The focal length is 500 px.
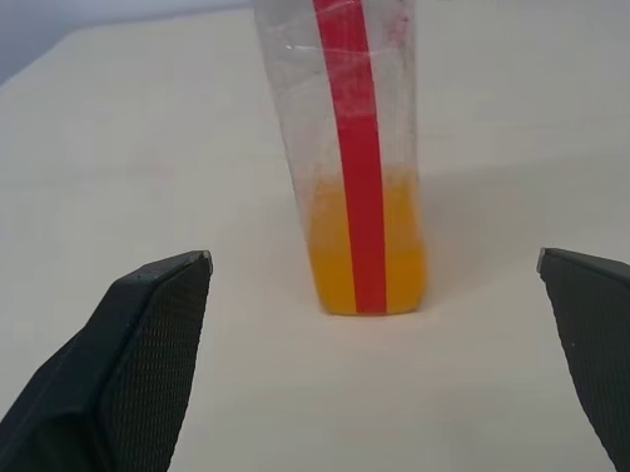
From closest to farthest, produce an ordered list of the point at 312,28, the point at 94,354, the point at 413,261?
the point at 94,354 → the point at 312,28 → the point at 413,261

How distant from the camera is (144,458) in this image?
6.9 cm

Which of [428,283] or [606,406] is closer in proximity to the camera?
[606,406]

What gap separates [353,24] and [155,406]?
0.112 metres

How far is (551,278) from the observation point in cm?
9.7

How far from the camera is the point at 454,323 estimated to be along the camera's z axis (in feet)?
0.594

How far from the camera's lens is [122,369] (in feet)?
0.209

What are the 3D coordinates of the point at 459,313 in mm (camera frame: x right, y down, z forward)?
(54, 29, 184)

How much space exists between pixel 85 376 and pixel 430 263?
16.5 cm

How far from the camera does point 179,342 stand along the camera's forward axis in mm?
84

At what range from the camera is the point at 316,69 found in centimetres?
14.6

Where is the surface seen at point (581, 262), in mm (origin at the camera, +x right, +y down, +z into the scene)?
(48, 5, 86)

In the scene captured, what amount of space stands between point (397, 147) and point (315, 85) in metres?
0.032

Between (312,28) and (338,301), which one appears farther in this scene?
(338,301)

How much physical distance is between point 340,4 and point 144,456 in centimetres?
11.9

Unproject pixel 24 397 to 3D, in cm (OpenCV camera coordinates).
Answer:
(-3.5, 2.0, 6.2)

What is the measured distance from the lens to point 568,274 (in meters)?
0.091

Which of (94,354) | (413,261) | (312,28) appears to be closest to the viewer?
(94,354)

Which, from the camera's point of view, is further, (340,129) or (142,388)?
(340,129)

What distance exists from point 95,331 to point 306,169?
0.104 metres

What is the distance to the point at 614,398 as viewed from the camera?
0.076 m

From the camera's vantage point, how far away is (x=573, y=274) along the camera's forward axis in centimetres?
8.9

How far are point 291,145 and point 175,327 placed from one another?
0.296ft
